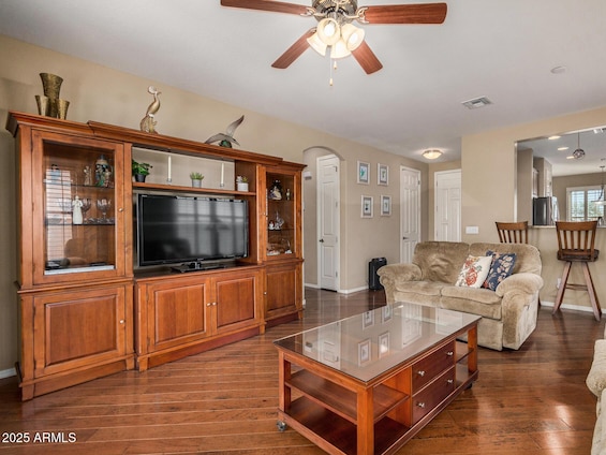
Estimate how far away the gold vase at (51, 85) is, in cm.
227.5
